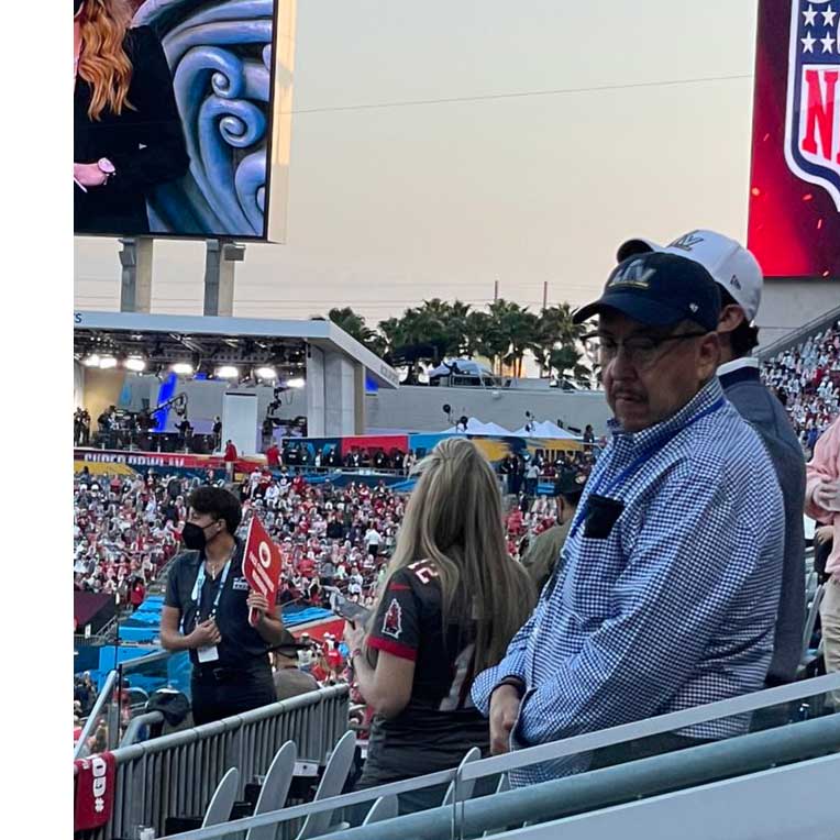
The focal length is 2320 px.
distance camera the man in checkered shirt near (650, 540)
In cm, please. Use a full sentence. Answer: Relative to the camera, the man in checkered shirt near (650, 540) sits at a depth of 397.1 cm.
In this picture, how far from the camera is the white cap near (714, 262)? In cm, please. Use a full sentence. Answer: The white cap near (714, 262) sits 428.9 cm from the camera.
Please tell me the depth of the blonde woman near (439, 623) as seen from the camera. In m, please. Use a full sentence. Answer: Seen from the camera, the blonde woman near (439, 623) lies at a depth of 4.568 m.
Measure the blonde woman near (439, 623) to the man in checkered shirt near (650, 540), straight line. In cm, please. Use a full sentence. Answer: The distance separating the blonde woman near (439, 623) and the man in checkered shirt near (650, 540) is roughly 73.2 cm.
